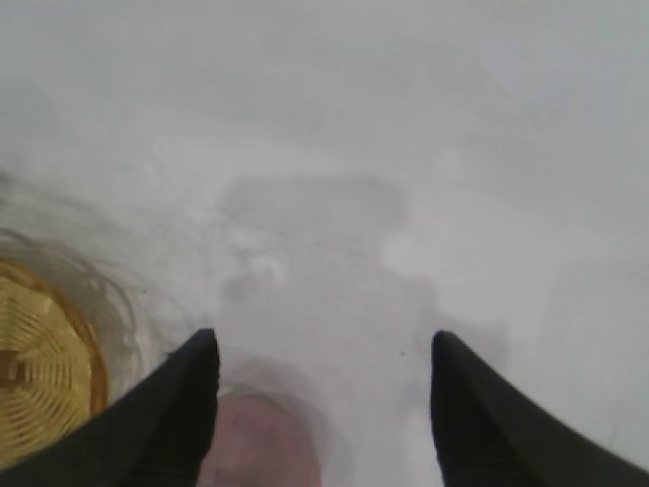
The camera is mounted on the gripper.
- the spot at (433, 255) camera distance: 24.8 cm
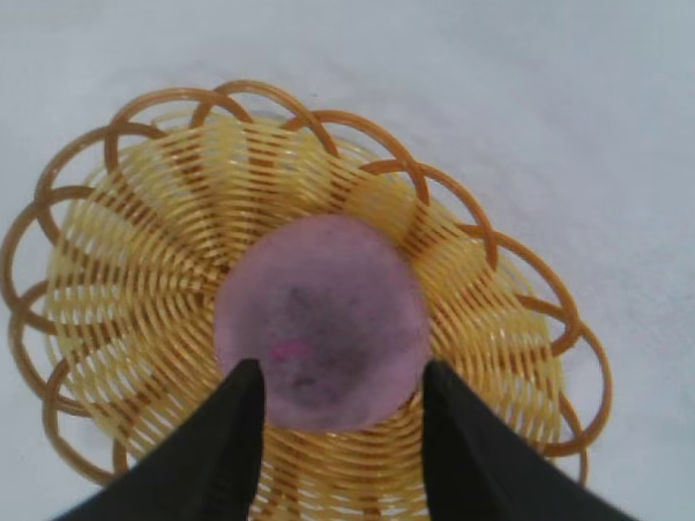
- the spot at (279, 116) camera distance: 19.9 cm
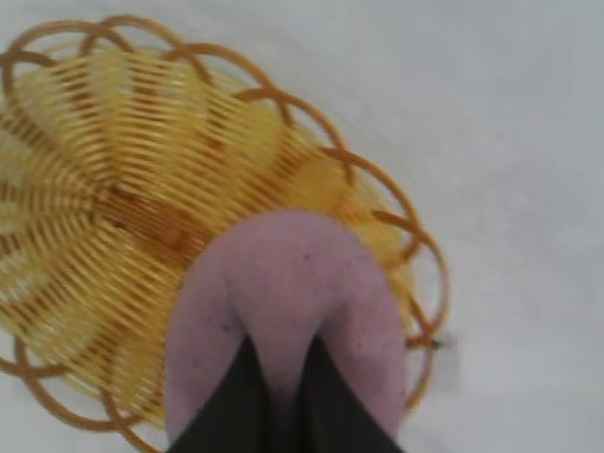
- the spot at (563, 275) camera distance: 25.3 cm
